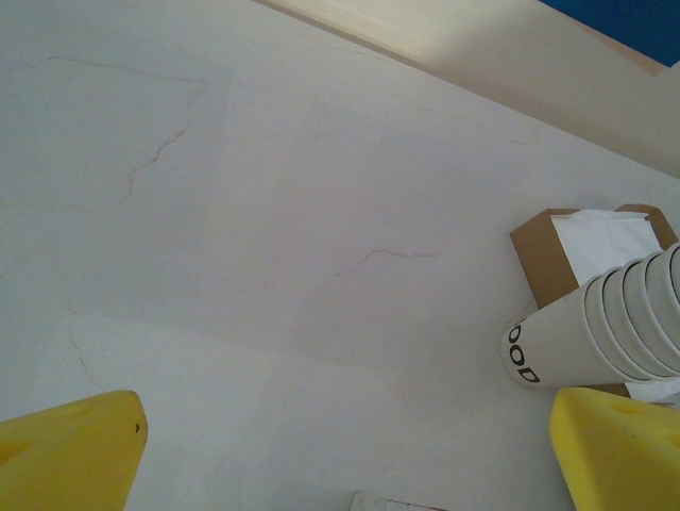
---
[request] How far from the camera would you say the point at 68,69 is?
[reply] Maybe 36.4 centimeters.
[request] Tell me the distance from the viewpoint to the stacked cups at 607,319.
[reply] Around 29.9 centimeters.
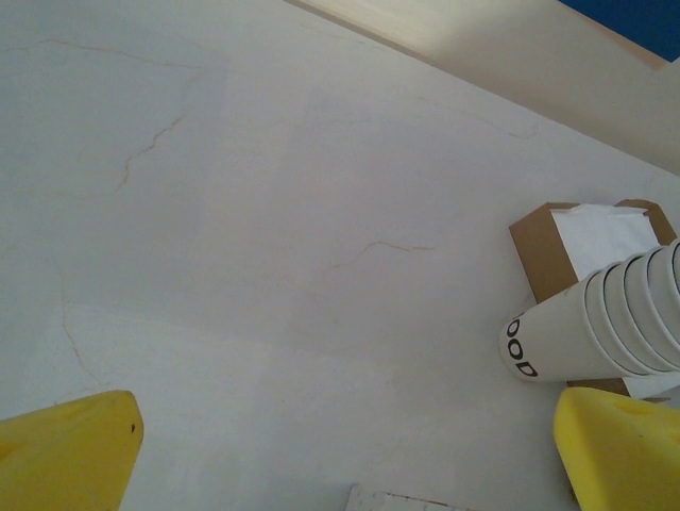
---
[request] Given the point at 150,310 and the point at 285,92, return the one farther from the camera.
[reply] My answer is the point at 285,92.
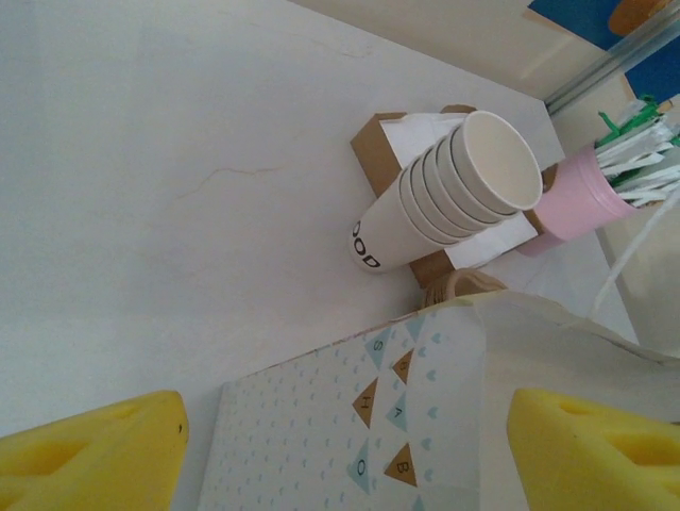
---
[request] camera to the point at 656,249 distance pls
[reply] Depth: 74.9 centimeters.
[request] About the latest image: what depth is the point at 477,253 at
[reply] Depth: 49.8 centimeters.
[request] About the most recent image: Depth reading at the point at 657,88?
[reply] Its depth is about 75.7 centimeters.
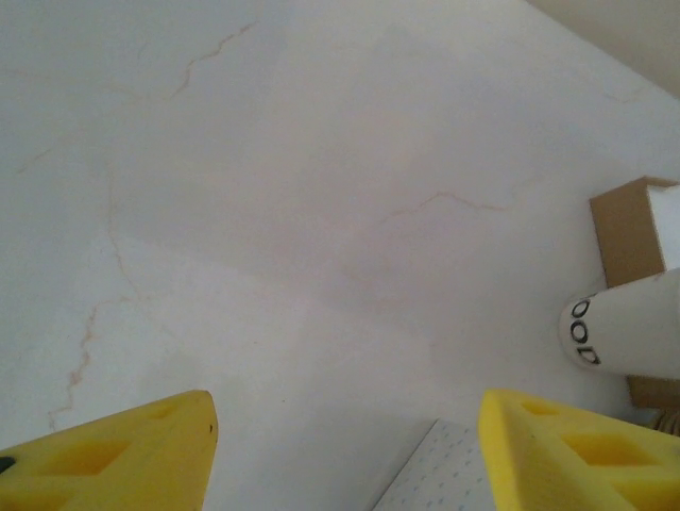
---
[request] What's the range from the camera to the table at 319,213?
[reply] Close to 31.3 centimeters.
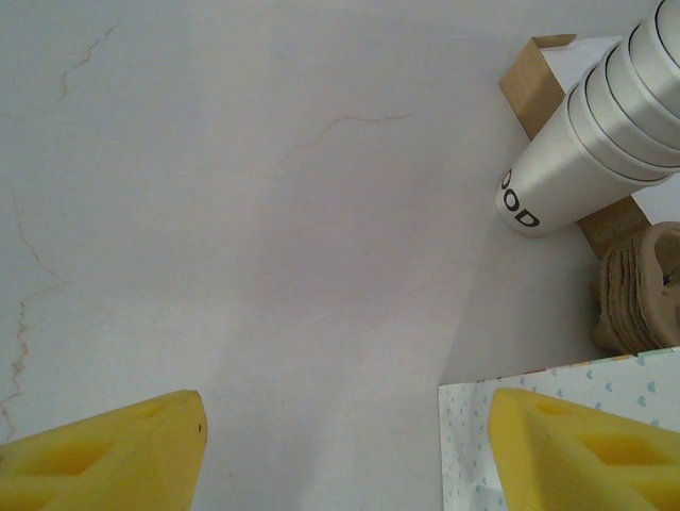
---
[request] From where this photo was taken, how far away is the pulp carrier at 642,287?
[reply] About 27.4 centimeters from the camera.
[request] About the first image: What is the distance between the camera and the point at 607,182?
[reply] I'd say 61.0 centimeters.
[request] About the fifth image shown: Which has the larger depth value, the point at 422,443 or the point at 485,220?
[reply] The point at 485,220 is further.
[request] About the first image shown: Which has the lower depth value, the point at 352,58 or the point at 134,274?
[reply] The point at 134,274.
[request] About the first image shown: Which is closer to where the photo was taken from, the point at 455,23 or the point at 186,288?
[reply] The point at 186,288 is nearer the lens.
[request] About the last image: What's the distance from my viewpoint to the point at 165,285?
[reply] It's 28.3 centimeters away.
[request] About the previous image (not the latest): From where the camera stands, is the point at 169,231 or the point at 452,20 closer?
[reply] The closer one is the point at 169,231.
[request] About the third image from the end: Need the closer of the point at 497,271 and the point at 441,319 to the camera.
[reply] The point at 441,319 is closer.
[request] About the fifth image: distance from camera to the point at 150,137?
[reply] 32.3 centimeters, roughly.
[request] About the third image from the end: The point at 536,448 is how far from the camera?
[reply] About 8.2 centimeters.
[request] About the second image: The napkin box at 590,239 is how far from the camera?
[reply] 45.5 centimeters from the camera.
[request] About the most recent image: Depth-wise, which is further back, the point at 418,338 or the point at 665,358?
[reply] It's the point at 418,338.
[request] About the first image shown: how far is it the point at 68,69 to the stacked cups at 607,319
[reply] Estimated: 48.5 centimeters.
